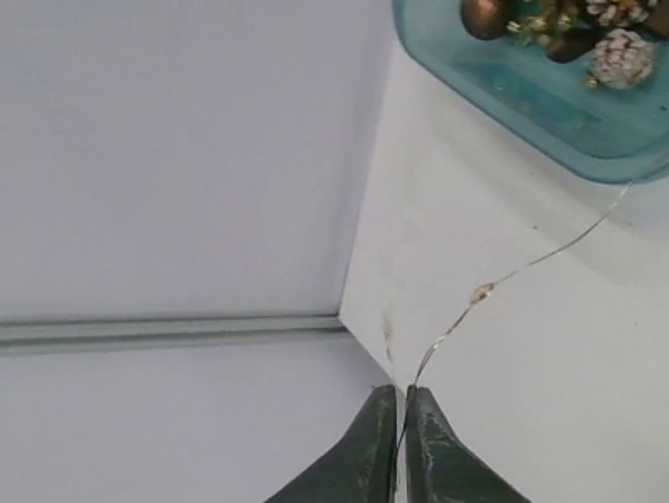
> Depth reading at the point at <111, 453>? I need it in cm.
From the lens, the point at <111, 453> is about 62.0 centimeters away.
> Nearer to camera: the point at <207, 402>, or the point at <476, 291>?
When the point at <207, 402> and the point at <476, 291> are compared by distance to the camera, the closer is the point at <476, 291>.
> I'm checking: the point at <56, 138> further than 30 centimeters from the camera?
yep
> Tell me the distance from the camera to the point at <36, 81>. I need it in cm.
The depth at the point at <36, 81> is 66.5 centimeters.
> For this image, determine the depth of the point at <365, 143>. I need it in cm.
The distance from the camera to the point at <365, 143> comes out to 82.3 centimeters.
> Compute the depth of the point at <637, 121> in camera coordinates. I need it in cm.
The distance from the camera to the point at <637, 121> is 43.5 centimeters.
> In the actual world, the point at <207, 402> is how far from the point at <637, 121>? I need it in cm.
distance from the point at <207, 402> to the point at <637, 121> is roughly 50.8 centimeters
> Quick check: how far is the point at <36, 81> from the point at <365, 143>? I need it in cm.
In the real scene, the point at <36, 81> and the point at <365, 143> are separated by 35.5 centimeters, point to point.
